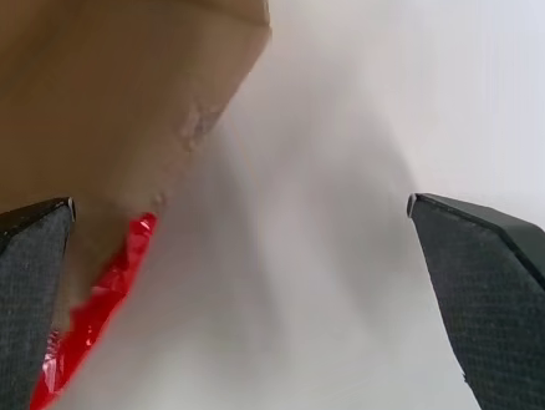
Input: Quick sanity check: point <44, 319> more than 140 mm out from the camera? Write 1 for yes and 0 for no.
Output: 0
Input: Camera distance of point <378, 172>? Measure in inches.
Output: Around 4.7 in.
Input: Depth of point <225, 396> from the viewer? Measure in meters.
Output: Around 0.108 m.
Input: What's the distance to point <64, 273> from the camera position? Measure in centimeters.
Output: Around 9.5 cm.
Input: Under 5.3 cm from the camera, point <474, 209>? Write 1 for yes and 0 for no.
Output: 0
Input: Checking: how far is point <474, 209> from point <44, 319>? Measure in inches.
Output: Around 3.0 in.
